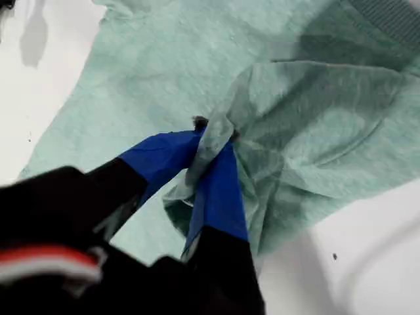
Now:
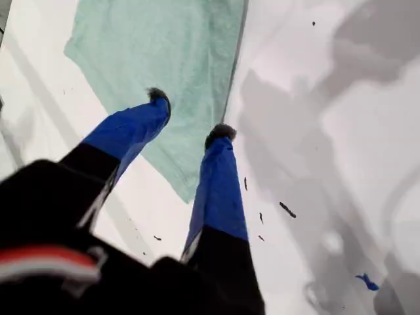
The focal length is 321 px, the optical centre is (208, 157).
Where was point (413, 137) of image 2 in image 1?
out of view
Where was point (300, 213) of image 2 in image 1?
out of view
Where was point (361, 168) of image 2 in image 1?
out of view
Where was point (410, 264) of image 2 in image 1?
out of view
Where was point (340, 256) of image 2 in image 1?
out of view
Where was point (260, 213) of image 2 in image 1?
out of view
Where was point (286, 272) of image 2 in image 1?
out of view
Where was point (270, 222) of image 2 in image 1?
out of view
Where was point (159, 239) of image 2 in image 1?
out of view
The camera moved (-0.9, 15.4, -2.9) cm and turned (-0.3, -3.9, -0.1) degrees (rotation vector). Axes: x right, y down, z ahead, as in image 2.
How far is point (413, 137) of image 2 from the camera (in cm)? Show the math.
Match in image 1: out of view, so can't triangulate
Depth ~ 20.8 cm
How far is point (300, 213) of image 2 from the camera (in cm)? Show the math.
Match in image 1: out of view, so can't triangulate
Depth ~ 25.7 cm
